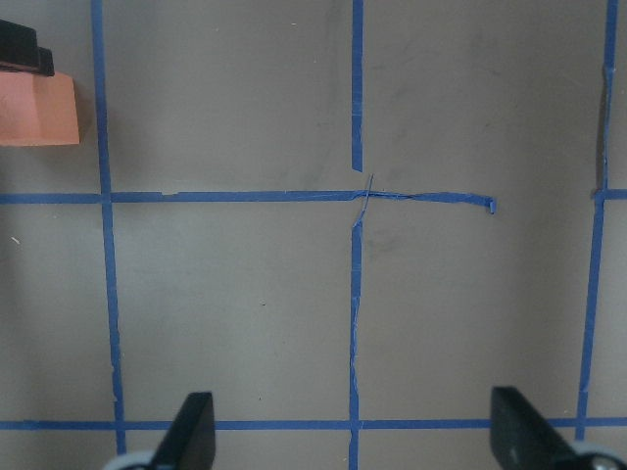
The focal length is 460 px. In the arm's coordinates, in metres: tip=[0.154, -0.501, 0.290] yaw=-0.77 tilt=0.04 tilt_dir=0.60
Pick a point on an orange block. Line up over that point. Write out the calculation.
Orange block: at (37, 105)
Going straight down, the gripper lands at: (328, 275)
Error right in the image ≈ -0.239 m
Error up in the image ≈ 0.158 m
Image right, in the arm's axes = (cos(yaw), sin(yaw)) = (cos(-0.77), sin(-0.77)) = (0.718, -0.696)
Image up, in the arm's axes = (-sin(yaw), cos(yaw)) = (0.696, 0.718)
Move = error right × image right + error up × image up = -0.239 × (0.718, -0.696) + 0.158 × (0.696, 0.718) = (-0.062, 0.280) m
Target = tip + move = (0.154, -0.501) + (-0.062, 0.280) = (0.092, -0.221) m
Length of the move = √((-0.062)² + 0.280²) = 0.287 m
Lined up already (within 0.02 m)? 0.287 ≥ 0.02, so no
